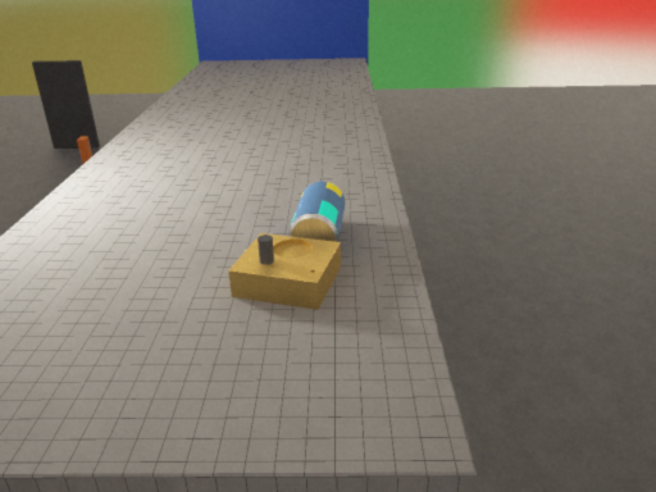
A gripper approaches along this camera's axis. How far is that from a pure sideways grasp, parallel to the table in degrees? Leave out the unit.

28

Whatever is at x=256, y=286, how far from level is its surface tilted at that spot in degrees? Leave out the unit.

90

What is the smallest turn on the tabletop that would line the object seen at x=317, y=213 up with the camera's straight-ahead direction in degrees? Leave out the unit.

7

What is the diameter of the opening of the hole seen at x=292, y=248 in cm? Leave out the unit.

5.0

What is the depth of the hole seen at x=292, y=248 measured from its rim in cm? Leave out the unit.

0.6

